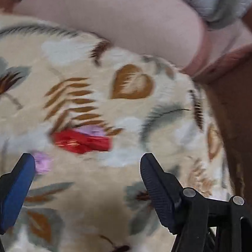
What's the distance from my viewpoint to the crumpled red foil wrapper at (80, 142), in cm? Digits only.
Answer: 25.9
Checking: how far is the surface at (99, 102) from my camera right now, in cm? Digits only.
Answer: 34.7
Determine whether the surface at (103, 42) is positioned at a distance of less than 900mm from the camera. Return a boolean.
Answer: True
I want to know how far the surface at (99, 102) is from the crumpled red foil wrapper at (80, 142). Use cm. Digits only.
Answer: 11.4
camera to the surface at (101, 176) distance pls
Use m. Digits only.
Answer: 0.286
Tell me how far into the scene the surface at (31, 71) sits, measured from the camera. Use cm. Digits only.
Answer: 27.5
